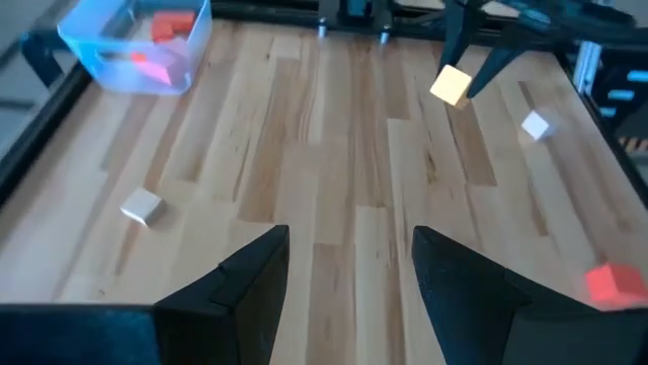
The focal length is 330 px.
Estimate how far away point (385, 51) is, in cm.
54.4
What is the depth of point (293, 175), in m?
0.39
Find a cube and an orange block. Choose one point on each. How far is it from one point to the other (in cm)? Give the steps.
Cube: at (143, 207), depth ≈ 33.3 cm
Orange block: at (615, 283), depth ≈ 31.1 cm
Gap in the image plane ≈ 47.0 cm
Depth gap = 33.3 - 31.1 = 2.2 cm
Straight-line distance = √(gap in the image plane² + depth gap²) = √(47.0² + 2.2²) = 47.1 cm
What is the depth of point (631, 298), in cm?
31.4
